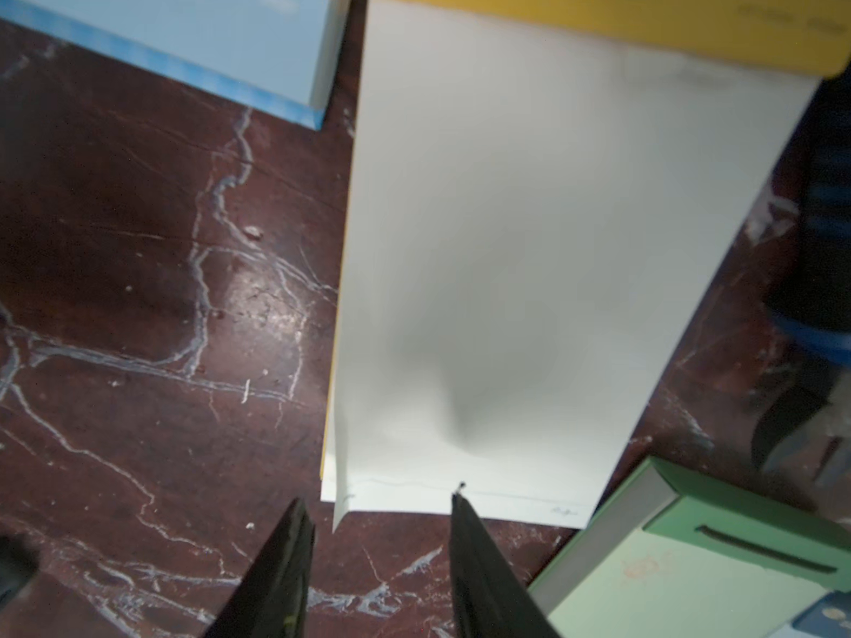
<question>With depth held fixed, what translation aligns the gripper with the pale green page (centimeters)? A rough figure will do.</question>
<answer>11 centimeters right, 6 centimeters down.</answer>
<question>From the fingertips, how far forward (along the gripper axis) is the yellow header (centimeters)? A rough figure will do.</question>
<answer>Around 2 centimeters.</answer>
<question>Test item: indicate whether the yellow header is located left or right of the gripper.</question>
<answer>Right.</answer>
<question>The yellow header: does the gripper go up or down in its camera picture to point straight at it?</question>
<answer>Up.</answer>
